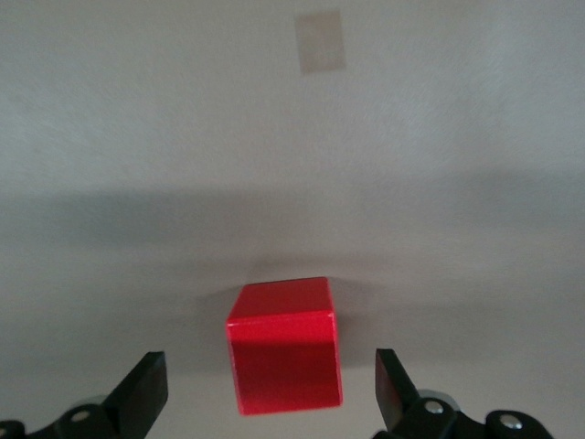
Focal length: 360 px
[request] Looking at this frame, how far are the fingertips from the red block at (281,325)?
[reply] 1.8 cm.
